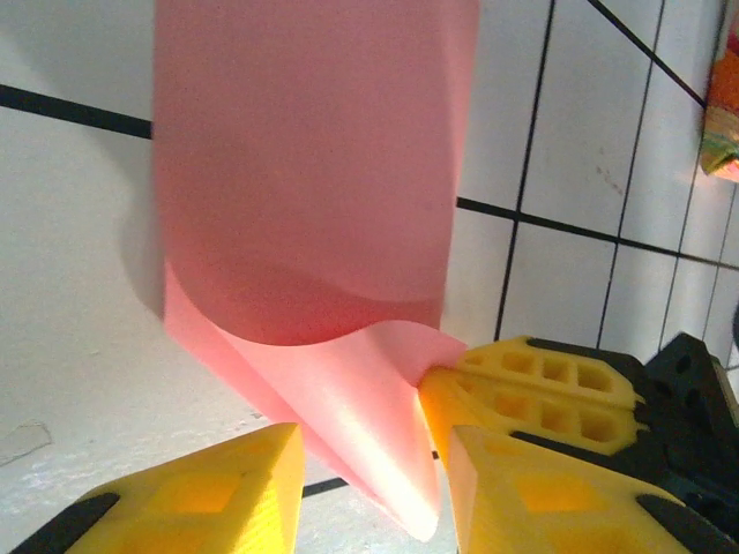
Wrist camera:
(1) Estimate the distance from the camera to the spot at (300, 440). In inches, please.
Solution: 3.6
(2) Which is the far one, the spot at (176, 109) or the spot at (434, 487)?
Solution: spot at (434, 487)
(3) Measure how far the spot at (300, 440) and the spot at (312, 291) are from each other. In inches, please.
Solution: 2.1
(4) closest to cam between the spot at (409, 420) and the spot at (312, 291)?
Solution: spot at (312, 291)
